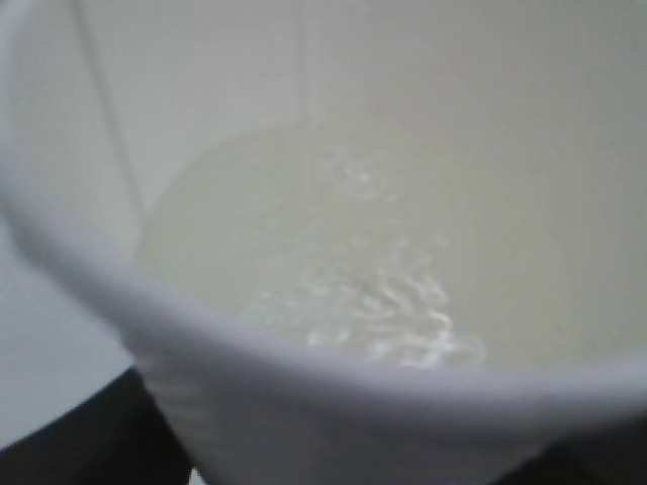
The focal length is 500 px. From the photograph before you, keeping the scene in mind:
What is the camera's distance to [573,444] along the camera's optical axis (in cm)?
7.0

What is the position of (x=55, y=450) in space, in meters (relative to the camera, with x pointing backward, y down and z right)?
(-0.069, 0.031, -0.037)

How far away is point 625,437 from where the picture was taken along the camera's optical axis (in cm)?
7.1

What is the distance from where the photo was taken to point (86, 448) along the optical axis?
0.069 m

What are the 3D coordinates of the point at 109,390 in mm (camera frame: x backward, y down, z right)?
(-86, 28, -37)

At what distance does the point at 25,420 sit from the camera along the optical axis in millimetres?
233

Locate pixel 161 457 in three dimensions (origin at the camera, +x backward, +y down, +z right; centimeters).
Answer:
(-8.4, 3.9, -2.7)

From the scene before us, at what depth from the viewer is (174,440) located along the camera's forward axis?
90 millimetres

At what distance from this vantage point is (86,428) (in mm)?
74

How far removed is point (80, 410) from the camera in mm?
80

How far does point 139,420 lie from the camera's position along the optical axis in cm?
7.7

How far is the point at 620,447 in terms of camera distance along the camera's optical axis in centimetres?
6.9
